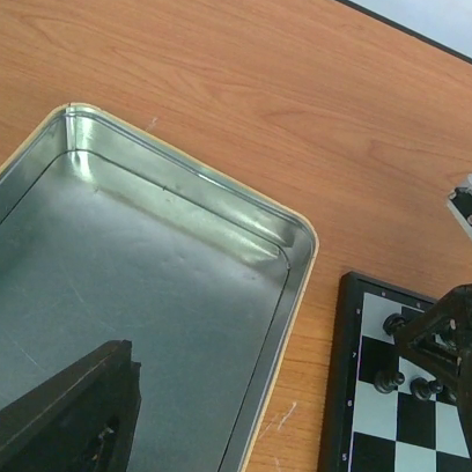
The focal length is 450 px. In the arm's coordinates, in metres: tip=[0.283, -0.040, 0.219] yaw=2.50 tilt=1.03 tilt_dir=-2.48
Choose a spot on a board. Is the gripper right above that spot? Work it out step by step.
Board: at (393, 436)
Going straight down, the gripper lands at: (160, 436)
Offset right in the image ~ 0.148 m
Offset up in the image ~ 0.003 m
Image right, in the arm's axes = (cos(yaw), sin(yaw)) = (cos(2.50), sin(2.50)) = (-0.801, 0.598)
Image up, in the arm's axes = (-sin(yaw), cos(yaw)) = (-0.598, -0.801)
Move = offset right * image right + offset up * image up = 0.148 * (-0.801, 0.598) + 0.003 * (-0.598, -0.801) = (-0.120, 0.086) m
Target = tip + move = (0.283, -0.040) + (-0.120, 0.086) = (0.163, 0.046) m
Distance to move = sqrt((-0.120)**2 + 0.086**2) = 0.148 m
Lined up (within 0.02 m)? 0.148 >= 0.02, so no
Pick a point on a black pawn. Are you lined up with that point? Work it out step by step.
Black pawn: at (388, 381)
Going straight down, the gripper lands at: (160, 436)
Offset right in the image ~ 0.142 m
Offset up in the image ~ 0.036 m
Image right, in the arm's axes = (cos(yaw), sin(yaw)) = (cos(2.50), sin(2.50)) = (-0.801, 0.598)
Image up, in the arm's axes = (-sin(yaw), cos(yaw)) = (-0.598, -0.801)
Move = offset right * image right + offset up * image up = 0.142 * (-0.801, 0.598) + 0.036 * (-0.598, -0.801) = (-0.135, 0.056) m
Target = tip + move = (0.283, -0.040) + (-0.135, 0.056) = (0.148, 0.016) m
Distance to move = sqrt((-0.135)**2 + 0.056**2) = 0.146 m
Lined up (within 0.02 m)? 0.146 >= 0.02, so no
